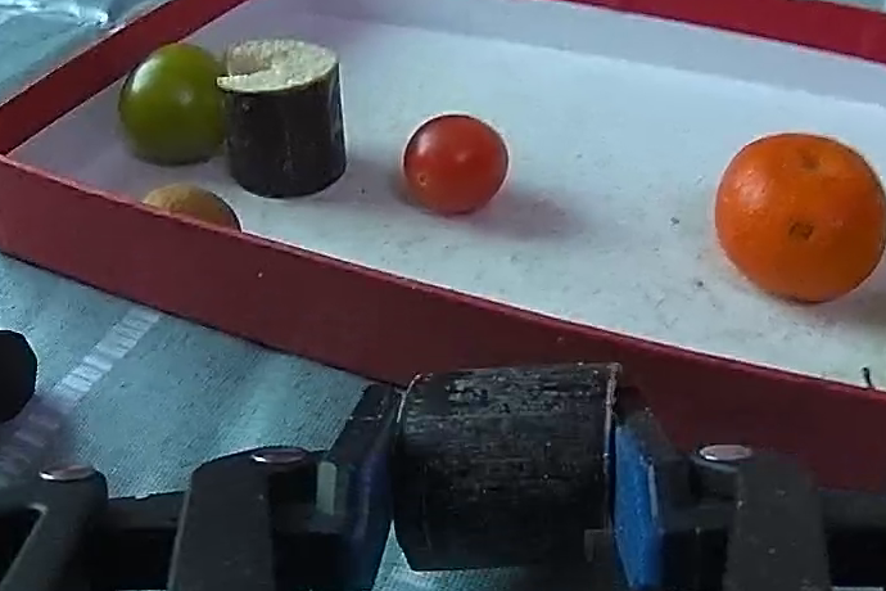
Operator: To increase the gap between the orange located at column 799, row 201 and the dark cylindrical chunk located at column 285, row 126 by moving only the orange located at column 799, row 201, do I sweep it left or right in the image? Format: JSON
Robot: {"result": "right"}
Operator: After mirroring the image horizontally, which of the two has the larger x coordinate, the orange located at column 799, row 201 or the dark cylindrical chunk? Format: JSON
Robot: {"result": "the dark cylindrical chunk"}
